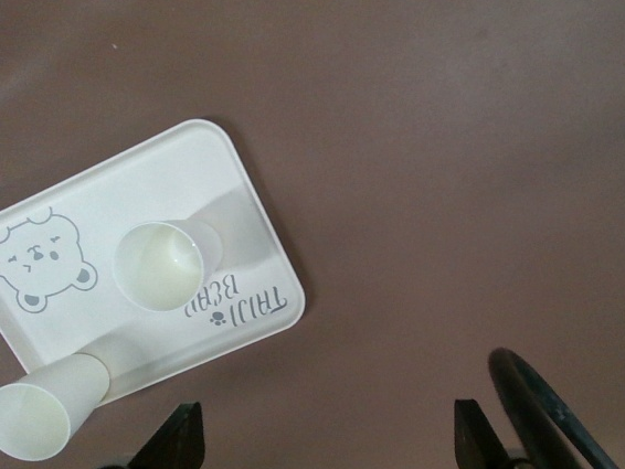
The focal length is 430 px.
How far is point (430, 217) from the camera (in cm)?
41.7
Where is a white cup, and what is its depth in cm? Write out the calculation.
Position in the image: (48, 404)
Edges: (34, 371), (68, 439)
Apparent span = sqrt((68 - 34)^2 + (439 - 371)^2) = 76 px
Real span: about 7.0 cm
Distance from the camera = focal length * real span / apparent span = 430 * 7.0 / 76 = 39.6 cm
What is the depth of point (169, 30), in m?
0.384
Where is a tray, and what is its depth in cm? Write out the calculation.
Position in the image: (62, 304)
Edges: (84, 171), (181, 371)
Apparent span = sqrt((181 - 84)^2 + (371 - 171)^2) = 222 px
Real span: about 22.0 cm
Distance from the camera = focal length * real span / apparent span = 430 * 22.0 / 222 = 42.6 cm
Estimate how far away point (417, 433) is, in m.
0.466
